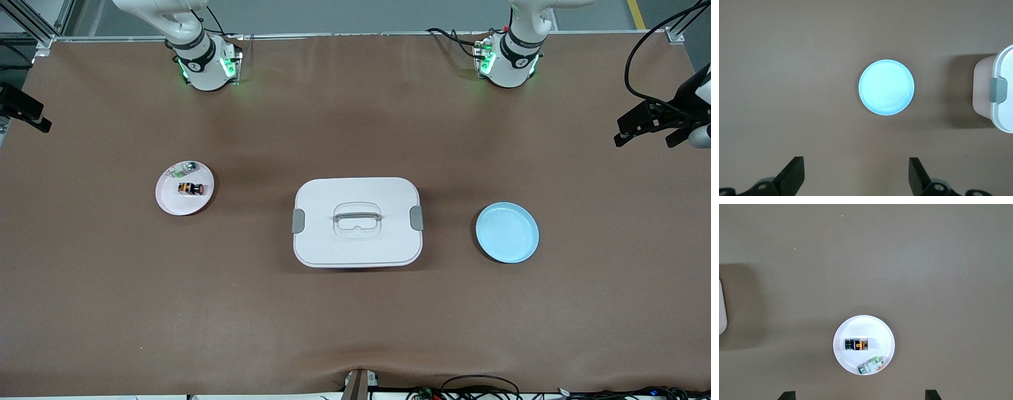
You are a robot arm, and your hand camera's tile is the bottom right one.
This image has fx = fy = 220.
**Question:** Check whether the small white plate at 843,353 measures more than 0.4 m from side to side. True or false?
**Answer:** False

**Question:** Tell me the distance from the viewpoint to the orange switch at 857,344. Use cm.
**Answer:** It's roughly 64.8 cm from the lens.

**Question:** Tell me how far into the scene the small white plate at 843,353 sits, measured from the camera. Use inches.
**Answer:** 26.4 in, roughly.

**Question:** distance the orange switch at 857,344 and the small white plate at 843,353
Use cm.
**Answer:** The distance is about 6.0 cm.

